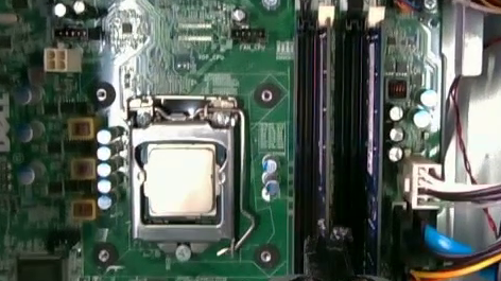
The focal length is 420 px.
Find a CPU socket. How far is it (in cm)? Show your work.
Position in the image: (187, 151)
Endpoints: (186, 97), (186, 241)
Size in pixels = 241 − 97 = 144 px
True size ≈ 6.5 cm
Depth = focal length × true size ÷ size in pixels = 420 × 6.5 ÷ 144 = 19.0 cm
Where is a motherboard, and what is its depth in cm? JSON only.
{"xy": [163, 135], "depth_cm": 18.7}
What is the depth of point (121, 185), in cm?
19.1
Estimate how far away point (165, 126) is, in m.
0.187
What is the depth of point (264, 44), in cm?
19.1
